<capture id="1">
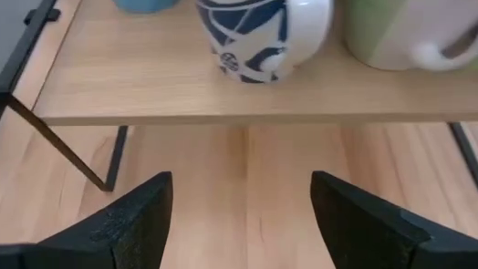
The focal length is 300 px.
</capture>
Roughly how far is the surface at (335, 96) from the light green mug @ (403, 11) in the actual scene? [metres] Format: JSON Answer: {"answer_m": 0.064}
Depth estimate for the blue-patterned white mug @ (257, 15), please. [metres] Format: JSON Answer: {"answer_m": 0.149}
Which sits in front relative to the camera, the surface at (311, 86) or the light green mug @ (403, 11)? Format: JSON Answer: {"answer": "light green mug @ (403, 11)"}
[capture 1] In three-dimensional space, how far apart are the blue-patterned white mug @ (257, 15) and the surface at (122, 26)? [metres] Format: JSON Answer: {"answer_m": 0.151}
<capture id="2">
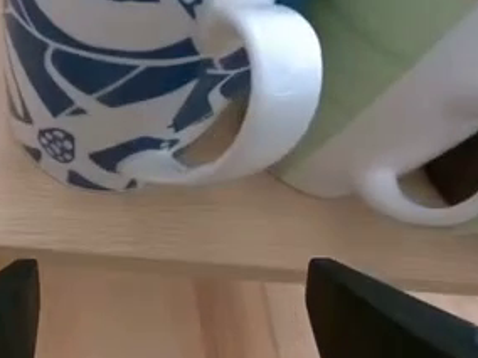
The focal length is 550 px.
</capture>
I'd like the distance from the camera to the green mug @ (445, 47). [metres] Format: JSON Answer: {"answer_m": 0.162}
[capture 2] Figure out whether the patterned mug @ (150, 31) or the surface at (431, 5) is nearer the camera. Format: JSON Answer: {"answer": "patterned mug @ (150, 31)"}
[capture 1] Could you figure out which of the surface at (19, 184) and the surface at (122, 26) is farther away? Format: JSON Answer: {"answer": "surface at (19, 184)"}
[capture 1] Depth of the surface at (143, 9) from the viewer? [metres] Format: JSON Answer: {"answer_m": 0.254}
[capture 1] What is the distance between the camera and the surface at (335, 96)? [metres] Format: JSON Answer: {"answer_m": 0.207}
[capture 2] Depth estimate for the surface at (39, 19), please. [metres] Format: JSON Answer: {"answer_m": 0.133}
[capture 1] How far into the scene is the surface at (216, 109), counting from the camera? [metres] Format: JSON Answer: {"answer_m": 0.205}
